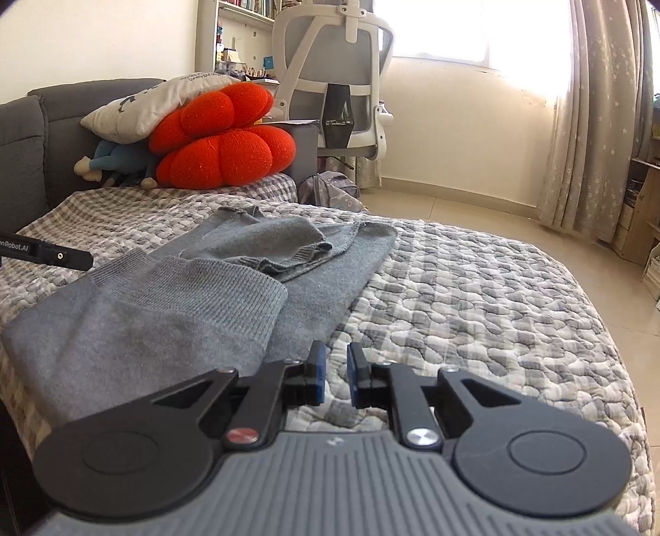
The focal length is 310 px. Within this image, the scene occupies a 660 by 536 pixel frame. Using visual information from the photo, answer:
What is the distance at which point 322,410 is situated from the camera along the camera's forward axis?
0.519 feet

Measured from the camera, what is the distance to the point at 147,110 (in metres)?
0.562

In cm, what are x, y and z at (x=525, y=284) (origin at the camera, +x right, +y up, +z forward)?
(21.3, -1.2, 29.1)

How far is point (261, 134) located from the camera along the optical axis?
0.664 m

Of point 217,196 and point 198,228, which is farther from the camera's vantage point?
point 217,196

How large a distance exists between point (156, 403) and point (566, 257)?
6.314 ft

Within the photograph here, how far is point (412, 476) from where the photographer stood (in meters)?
0.044

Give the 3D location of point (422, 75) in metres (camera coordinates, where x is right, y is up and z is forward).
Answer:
(0.651, 1.440, 1.826)

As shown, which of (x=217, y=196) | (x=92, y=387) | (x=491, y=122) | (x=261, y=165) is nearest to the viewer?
(x=92, y=387)

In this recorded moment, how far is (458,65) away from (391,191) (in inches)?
43.96

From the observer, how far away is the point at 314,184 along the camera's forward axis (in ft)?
2.780

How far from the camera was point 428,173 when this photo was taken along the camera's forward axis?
2141 millimetres

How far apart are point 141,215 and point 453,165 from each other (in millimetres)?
2104

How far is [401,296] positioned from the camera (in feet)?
0.863

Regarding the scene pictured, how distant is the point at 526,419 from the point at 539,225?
227.4 centimetres

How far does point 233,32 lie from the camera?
1411 millimetres

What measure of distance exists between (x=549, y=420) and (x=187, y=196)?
27.17 inches

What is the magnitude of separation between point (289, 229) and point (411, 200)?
1902mm

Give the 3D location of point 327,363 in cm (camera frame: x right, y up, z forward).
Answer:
(-0.3, -5.7, 19.0)

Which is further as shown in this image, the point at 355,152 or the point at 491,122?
the point at 491,122

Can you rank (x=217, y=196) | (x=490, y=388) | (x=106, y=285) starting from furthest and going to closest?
(x=217, y=196)
(x=106, y=285)
(x=490, y=388)

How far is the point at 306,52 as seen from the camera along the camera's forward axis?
0.890 meters

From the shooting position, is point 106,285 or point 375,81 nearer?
point 106,285
